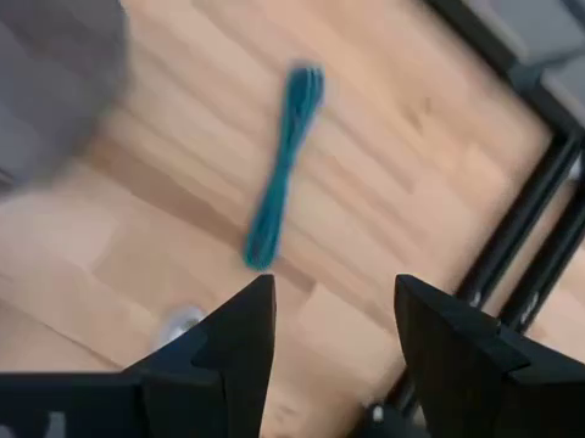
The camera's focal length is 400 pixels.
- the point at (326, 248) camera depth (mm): 344
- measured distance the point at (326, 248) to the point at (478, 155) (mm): 176
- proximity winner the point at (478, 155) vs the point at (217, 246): point at (217, 246)
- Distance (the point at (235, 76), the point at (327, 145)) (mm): 93
